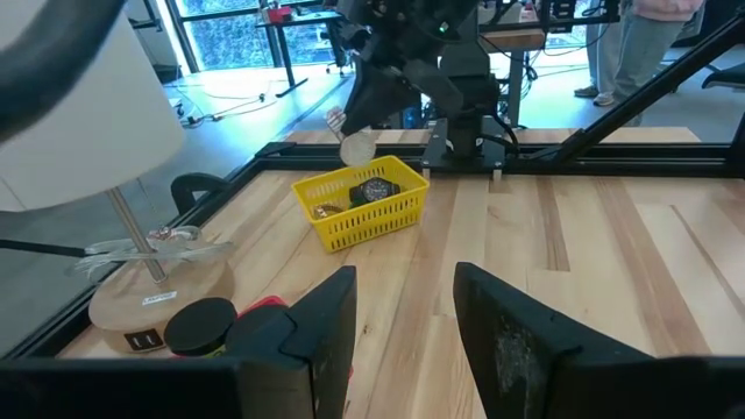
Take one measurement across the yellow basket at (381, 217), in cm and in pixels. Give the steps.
Real span ~ 16.9 cm
Edge pixels: (309, 219), (425, 180)
Span in the image = sqrt((425 - 309)**2 + (219 - 180)**2) = 122 px
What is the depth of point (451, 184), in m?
0.568
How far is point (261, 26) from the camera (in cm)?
398.8
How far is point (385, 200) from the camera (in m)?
0.442
